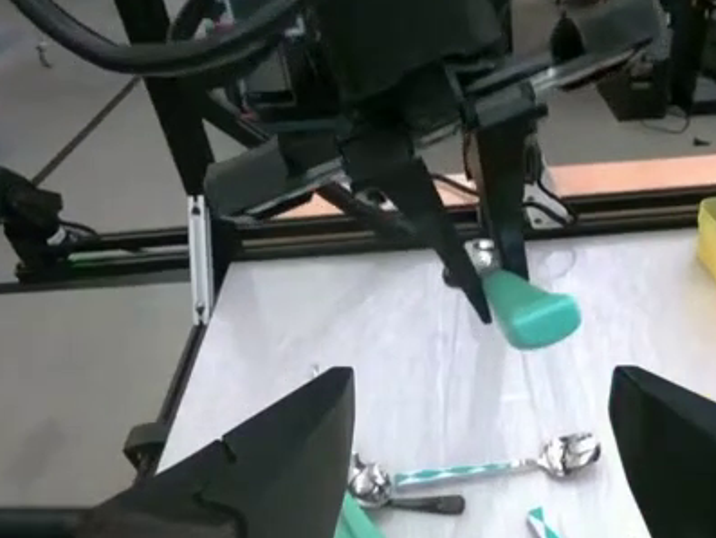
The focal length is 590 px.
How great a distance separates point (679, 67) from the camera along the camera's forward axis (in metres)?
2.680

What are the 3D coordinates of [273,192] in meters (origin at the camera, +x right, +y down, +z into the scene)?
(-0.031, -0.028, 0.223)

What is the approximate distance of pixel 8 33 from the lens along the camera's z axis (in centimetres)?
437.6

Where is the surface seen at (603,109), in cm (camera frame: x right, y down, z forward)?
(126.5, -82.5, 290.4)

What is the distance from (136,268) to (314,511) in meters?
0.767

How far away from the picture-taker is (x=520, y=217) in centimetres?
22.7

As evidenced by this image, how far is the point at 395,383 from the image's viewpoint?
57.8 cm

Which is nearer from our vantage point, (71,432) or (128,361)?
(71,432)

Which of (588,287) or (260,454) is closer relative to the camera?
(260,454)

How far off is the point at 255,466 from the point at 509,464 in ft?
1.502

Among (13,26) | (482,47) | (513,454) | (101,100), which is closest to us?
(482,47)

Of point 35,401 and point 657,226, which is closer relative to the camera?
point 657,226

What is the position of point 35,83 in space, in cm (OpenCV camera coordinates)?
(-207.7, -119.6, 405.7)

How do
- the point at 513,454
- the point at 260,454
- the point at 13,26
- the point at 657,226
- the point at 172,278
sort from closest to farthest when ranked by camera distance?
the point at 260,454 → the point at 513,454 → the point at 657,226 → the point at 172,278 → the point at 13,26

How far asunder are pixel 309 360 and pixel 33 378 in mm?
1601

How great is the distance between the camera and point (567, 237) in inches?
28.45

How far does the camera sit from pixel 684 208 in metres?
0.713

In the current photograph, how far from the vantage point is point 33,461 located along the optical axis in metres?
1.633

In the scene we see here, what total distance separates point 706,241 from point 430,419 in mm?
382

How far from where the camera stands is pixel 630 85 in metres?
2.744

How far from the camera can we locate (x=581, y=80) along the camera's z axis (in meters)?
0.228

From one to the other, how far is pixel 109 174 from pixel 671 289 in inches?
112.69

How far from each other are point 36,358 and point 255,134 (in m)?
1.640
